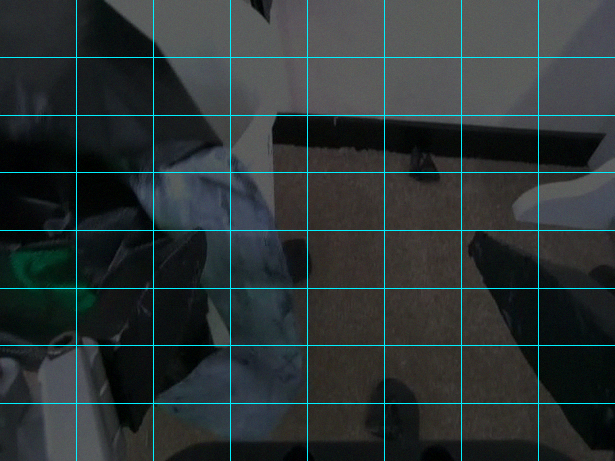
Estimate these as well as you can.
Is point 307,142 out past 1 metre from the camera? No.
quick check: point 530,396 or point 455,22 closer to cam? point 530,396
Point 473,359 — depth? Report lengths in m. 0.404
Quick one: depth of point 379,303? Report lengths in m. 0.448
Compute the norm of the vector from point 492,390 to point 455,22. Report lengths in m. 0.383
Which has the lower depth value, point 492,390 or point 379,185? point 492,390
